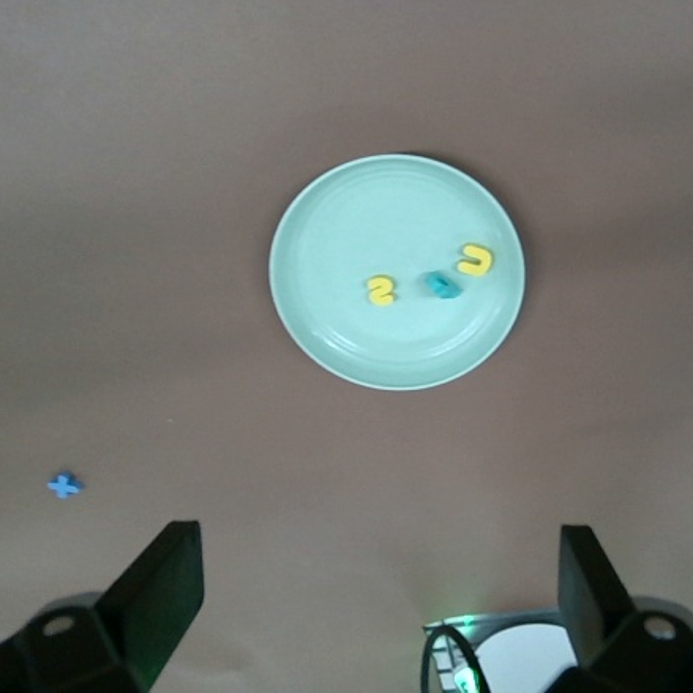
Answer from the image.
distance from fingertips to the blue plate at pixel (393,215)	34.2 centimeters
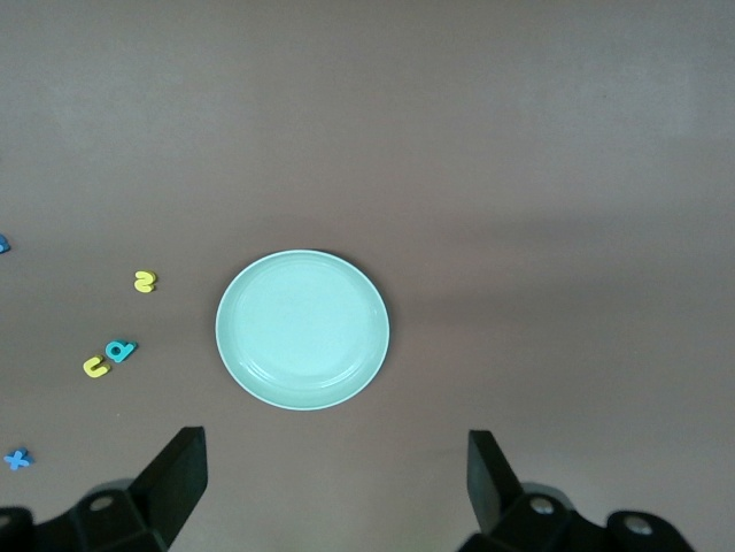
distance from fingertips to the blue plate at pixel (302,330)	37.5 centimeters
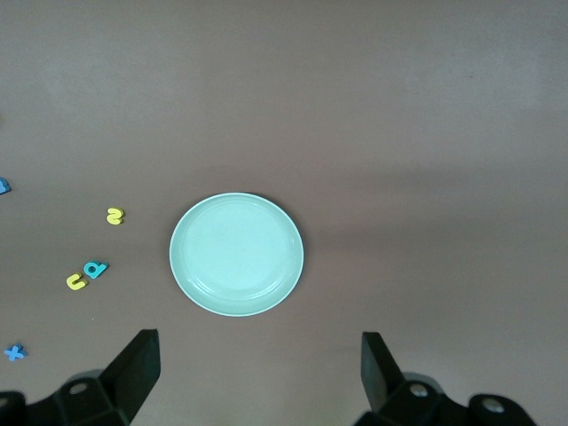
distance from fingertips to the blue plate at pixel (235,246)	37.0 centimeters
